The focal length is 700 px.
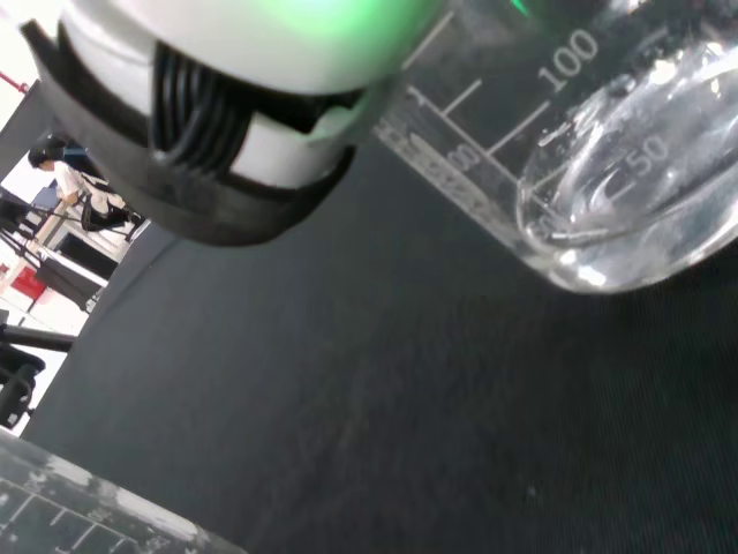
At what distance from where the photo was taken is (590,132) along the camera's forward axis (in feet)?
0.349

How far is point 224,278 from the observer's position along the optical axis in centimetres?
38.2

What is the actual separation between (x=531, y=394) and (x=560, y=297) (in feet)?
0.077

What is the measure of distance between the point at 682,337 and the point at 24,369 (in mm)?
3492

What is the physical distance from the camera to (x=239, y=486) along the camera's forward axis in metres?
0.218

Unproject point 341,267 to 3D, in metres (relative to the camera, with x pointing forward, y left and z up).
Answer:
(0.259, 0.011, 0.004)

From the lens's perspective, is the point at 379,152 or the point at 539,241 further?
the point at 379,152

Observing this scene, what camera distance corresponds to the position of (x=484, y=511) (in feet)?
0.431

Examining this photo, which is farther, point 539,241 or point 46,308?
point 46,308

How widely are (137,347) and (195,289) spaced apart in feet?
0.209

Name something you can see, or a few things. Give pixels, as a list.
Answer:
- held beaker (612, 172)

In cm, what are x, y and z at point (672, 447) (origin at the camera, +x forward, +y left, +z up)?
(10.9, -4.6, -2.6)

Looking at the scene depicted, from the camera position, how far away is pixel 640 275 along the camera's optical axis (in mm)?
116

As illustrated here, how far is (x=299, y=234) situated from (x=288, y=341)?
80 mm

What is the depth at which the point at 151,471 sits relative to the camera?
287 millimetres

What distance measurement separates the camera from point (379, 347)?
7.88 inches

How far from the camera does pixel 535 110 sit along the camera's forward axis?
0.344 ft

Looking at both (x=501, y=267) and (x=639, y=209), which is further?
(x=501, y=267)
